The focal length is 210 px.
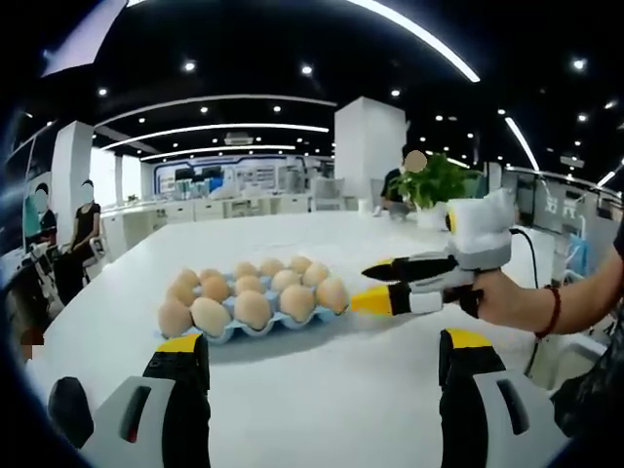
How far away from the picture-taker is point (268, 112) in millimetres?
4277

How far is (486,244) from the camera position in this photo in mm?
149

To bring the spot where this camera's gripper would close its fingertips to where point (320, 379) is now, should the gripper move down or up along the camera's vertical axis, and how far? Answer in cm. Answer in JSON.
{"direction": "down", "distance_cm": 8.2}

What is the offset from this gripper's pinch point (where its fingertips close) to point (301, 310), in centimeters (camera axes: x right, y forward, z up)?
(-1.7, 8.9, -2.7)

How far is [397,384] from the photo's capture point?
149mm

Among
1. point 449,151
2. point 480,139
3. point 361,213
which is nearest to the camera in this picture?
point 361,213

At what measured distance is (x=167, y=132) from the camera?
3.848 metres

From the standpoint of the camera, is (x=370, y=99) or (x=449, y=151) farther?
(x=449, y=151)

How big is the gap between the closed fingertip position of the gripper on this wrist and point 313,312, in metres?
0.103

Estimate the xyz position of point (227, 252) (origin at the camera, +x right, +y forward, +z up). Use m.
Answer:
(-0.248, 0.521, -0.036)

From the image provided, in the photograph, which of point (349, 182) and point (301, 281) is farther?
point (349, 182)

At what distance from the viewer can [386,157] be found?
11.507 ft

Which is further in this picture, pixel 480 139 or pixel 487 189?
pixel 480 139

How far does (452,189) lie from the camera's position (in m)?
0.736

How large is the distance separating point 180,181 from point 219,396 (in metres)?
6.218

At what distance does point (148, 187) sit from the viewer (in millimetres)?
4632

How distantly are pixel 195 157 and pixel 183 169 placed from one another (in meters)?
0.546

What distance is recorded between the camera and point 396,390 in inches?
5.60

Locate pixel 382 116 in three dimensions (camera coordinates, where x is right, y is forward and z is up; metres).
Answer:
(1.200, 3.311, 2.317)

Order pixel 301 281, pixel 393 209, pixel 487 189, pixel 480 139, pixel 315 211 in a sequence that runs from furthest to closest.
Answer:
pixel 480 139 > pixel 315 211 > pixel 487 189 > pixel 393 209 > pixel 301 281

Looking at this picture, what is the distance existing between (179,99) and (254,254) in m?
4.274

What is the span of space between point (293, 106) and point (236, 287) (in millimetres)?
4940

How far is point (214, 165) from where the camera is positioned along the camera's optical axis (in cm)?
524.6

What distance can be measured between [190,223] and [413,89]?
3972 millimetres

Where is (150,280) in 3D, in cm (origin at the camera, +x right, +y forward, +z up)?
(-35.4, 32.0, -8.8)

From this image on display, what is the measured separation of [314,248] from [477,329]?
17.64 inches

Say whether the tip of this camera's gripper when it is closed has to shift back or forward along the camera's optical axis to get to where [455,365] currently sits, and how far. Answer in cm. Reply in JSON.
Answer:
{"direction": "back", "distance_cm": 6.3}
